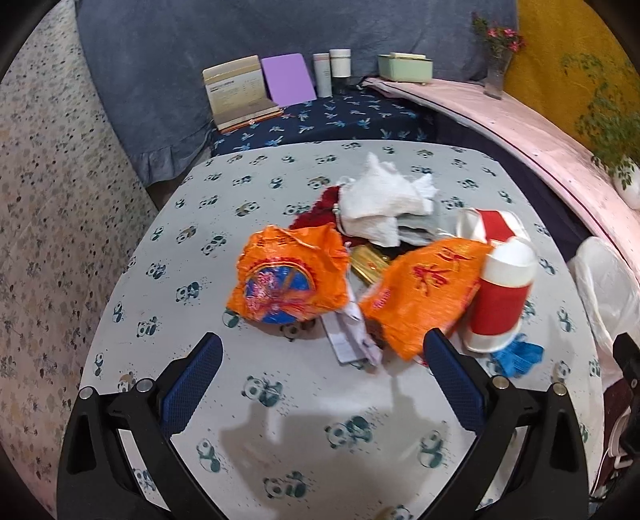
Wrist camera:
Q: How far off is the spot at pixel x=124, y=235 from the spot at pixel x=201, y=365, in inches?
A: 26.5 in
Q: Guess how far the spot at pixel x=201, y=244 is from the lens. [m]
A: 0.312 m
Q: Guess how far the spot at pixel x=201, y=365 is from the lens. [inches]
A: 3.4 in
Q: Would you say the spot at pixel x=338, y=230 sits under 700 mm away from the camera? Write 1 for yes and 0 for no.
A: 1
